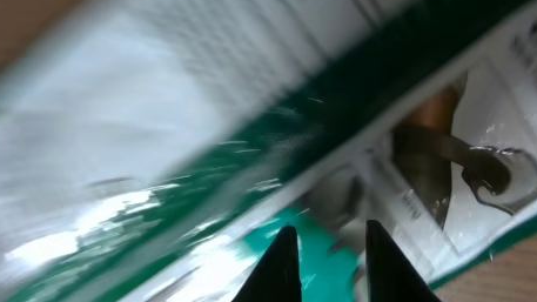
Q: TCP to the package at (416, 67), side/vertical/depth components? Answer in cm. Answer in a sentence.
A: The displacement from the fingertips to the package at (416, 67) in the end-effector frame is 3.0 centimetres right, 3.4 centimetres up and 4.9 centimetres forward.
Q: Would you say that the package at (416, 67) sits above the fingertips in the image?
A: Yes.
